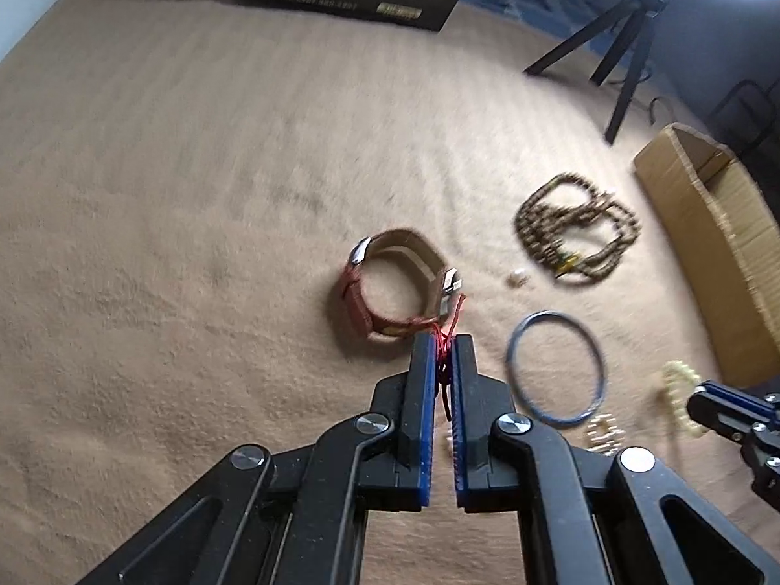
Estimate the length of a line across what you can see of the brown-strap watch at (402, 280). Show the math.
Actual size ≈ 5.6 cm
Edge pixels: (344, 300), (448, 265)
Apparent size = sqrt((448 - 344)^2 + (300 - 265)^2) = 110 px
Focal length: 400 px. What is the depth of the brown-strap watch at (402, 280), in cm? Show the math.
Depth = focal length * actual size / apparent size = 400 * 5.6 / 110 = 20.4 cm
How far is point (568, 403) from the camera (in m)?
0.20
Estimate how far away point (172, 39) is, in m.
0.25
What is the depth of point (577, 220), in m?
0.29
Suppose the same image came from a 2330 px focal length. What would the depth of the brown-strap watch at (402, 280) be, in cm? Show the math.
Depth = focal length * actual size / apparent size = 2330 * 5.6 / 110 = 118.6 cm
